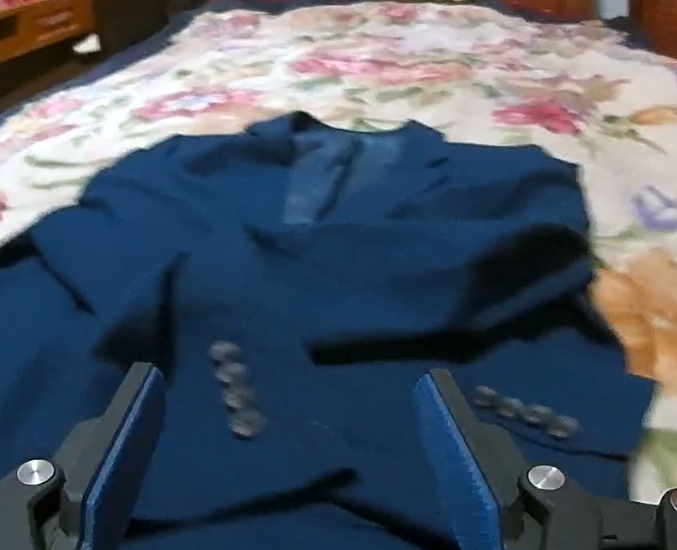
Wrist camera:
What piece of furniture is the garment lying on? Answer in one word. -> Bed
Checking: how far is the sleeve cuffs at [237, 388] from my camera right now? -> 22.4 centimetres
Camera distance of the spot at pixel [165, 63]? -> 111.0 centimetres
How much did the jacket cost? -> The photo can't show that.
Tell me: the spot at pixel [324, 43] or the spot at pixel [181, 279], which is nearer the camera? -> The spot at pixel [181, 279]
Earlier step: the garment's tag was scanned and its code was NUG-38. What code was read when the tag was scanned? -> NUG-38
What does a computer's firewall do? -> Blocks unwanted network traffic
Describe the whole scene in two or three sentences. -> A dark blue jacket is laid out on a bed with a pale floral cover, its sleeves folded across the front. Rows of round buttons can be seen on the sleeves. Two gripper fingers with blue pads reach in from the bottom of the view, and some wooden furniture is visible in the background.
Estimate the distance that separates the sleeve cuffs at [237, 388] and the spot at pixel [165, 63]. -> 111.4 centimetres
